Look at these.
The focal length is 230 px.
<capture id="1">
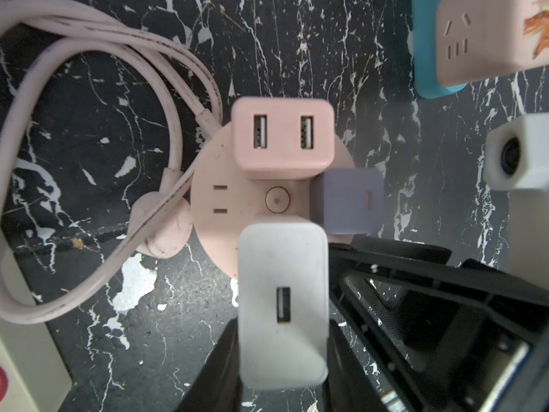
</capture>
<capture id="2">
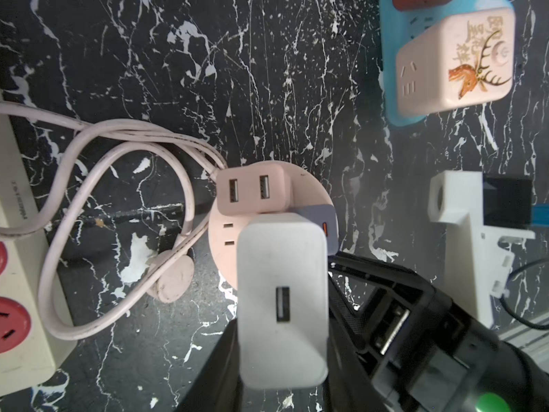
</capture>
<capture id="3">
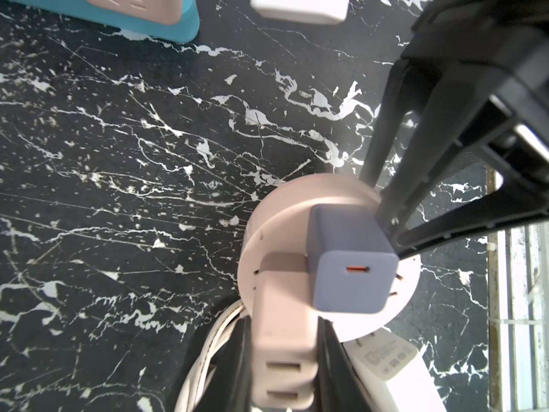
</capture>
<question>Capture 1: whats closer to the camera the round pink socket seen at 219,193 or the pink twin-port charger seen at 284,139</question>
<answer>pink twin-port charger</answer>
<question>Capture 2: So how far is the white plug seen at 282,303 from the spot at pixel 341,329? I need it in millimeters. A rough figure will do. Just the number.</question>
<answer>23</answer>
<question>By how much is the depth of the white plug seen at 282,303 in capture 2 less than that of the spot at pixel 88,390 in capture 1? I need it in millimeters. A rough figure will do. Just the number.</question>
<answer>86</answer>
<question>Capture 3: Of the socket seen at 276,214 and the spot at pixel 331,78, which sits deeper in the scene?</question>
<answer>spot at pixel 331,78</answer>
